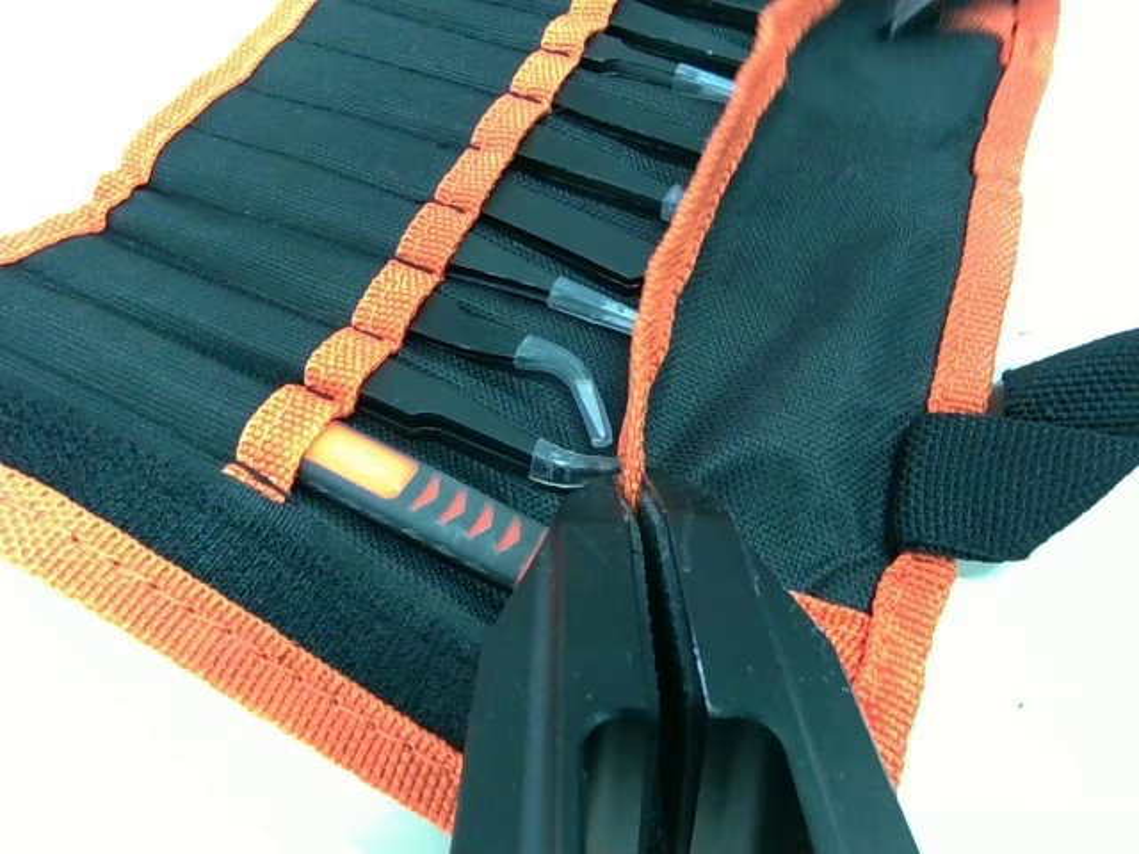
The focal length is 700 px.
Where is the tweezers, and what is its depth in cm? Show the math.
Location: (554, 303)
Endpoints: (455, 253), (634, 312)
Size in pixels = sqrt((634 - 455)^2 + (312 - 253)^2) = 188 px
Physical size: about 3.4 cm
Depth = focal length * physical size / size in pixels = 700 * 3.4 / 188 = 12.7 cm
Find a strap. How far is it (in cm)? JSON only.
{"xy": [1025, 445], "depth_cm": 10.2}
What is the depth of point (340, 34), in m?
0.159
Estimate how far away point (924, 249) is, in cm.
13.0
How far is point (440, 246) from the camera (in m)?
0.127
